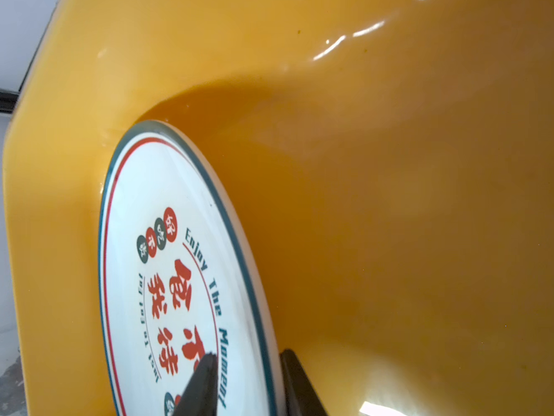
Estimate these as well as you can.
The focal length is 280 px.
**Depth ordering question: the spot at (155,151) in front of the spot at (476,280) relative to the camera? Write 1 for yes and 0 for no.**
0

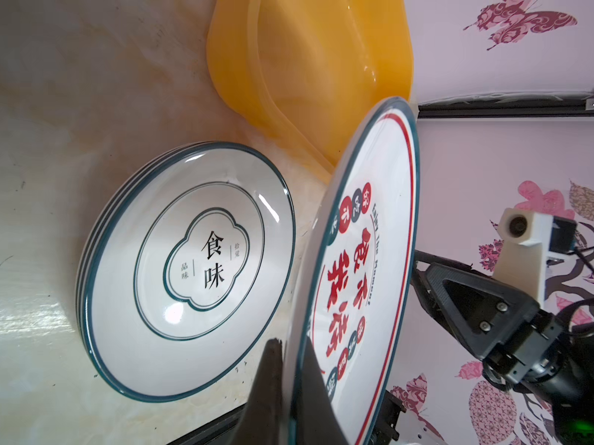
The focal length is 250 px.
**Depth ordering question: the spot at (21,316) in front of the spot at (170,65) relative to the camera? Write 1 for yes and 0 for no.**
1

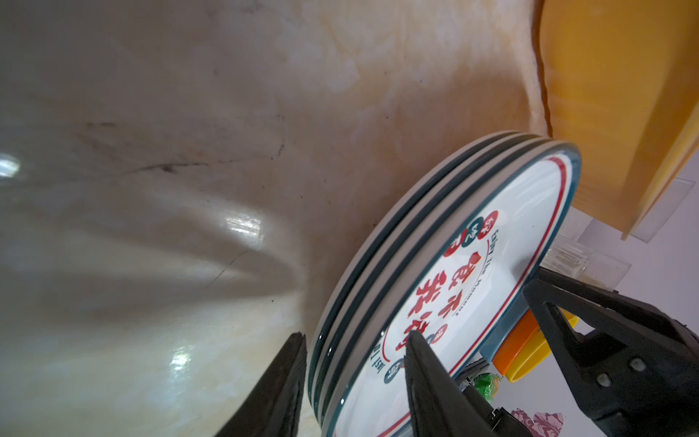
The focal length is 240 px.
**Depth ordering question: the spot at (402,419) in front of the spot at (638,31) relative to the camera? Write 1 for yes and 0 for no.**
0

